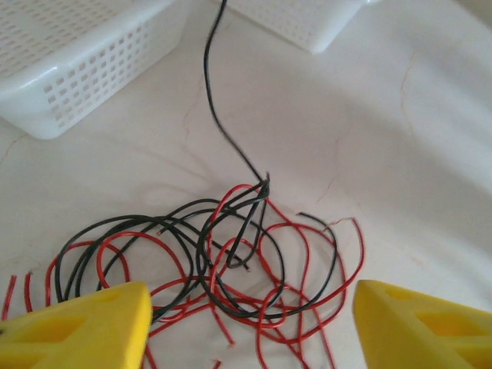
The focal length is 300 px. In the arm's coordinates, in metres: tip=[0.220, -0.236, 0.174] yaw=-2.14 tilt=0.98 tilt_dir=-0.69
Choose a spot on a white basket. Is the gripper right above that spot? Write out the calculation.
White basket: pixel (71, 53)
Going straight down, the gripper lands at: (214, 332)
Offset right in the image ≈ -0.111 m
Offset up in the image ≈ 0.158 m
Image right, in the arm's axes = (cos(yaw), sin(yaw)) = (cos(-2.14), sin(-2.14)) = (-0.539, -0.842)
Image up, in the arm's axes = (-sin(yaw), cos(yaw)) = (0.842, -0.539)
Move = offset right · image right + offset up · image up = -0.111 · (-0.539, -0.842) + 0.158 · (0.842, -0.539) = (0.193, 0.008) m
Goal = tip + move = (0.220, -0.236) + (0.193, 0.008) = (0.413, -0.228) m
Distance to move = √(0.193² + 0.008²) = 0.193 m
Lined up (within 0.02 m)? 0.193 ≥ 0.02, so no
